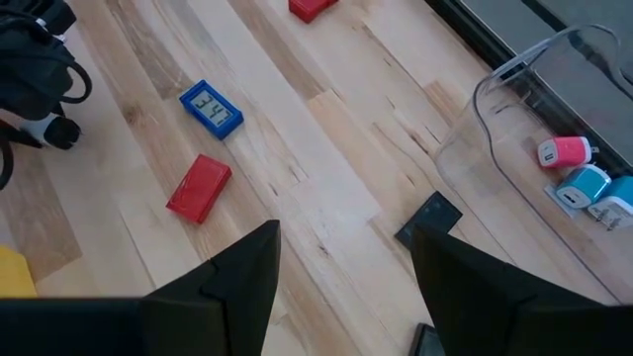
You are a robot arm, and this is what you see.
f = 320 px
extra depth of point x=460, y=51 over point x=398, y=222:
82 millimetres
Distance (point x=460, y=51, point x=398, y=222):
243 millimetres
range to point x=457, y=272:
76 millimetres
depth at point x=507, y=129:
371 millimetres
depth to point x=28, y=70:
226 millimetres
lens-to-point x=61, y=59 distance:
239 millimetres
direct distance point x=457, y=272–point x=28, y=70:
298 millimetres
camera-to-point x=423, y=263 distance:
94 millimetres
